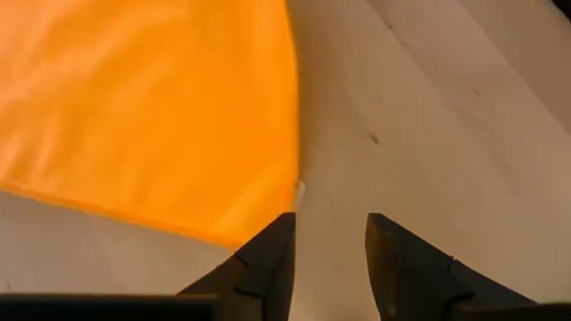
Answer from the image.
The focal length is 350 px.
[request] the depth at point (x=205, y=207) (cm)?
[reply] roughly 22.1cm
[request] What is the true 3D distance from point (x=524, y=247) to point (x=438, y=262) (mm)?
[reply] roughly 170mm
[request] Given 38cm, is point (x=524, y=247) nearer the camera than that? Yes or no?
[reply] yes
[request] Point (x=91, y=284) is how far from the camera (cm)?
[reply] roughly 22.5cm
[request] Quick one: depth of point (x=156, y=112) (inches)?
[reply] roughly 9.2in
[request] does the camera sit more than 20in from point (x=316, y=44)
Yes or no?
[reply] no
